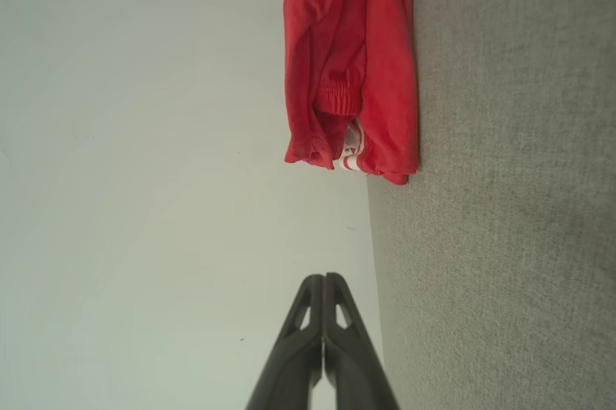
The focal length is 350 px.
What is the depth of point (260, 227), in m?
0.549
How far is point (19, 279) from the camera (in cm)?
50.4
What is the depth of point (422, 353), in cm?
26.4
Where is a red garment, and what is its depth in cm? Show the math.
Location: (350, 63)
Edge pixels: (285, 89), (415, 88)
Apparent span = sqrt((415 - 285)^2 + (89 - 88)^2) = 130 px
Physical span: about 7.3 cm
Depth = focal length * physical span / apparent span = 350 * 7.3 / 130 = 19.7 cm
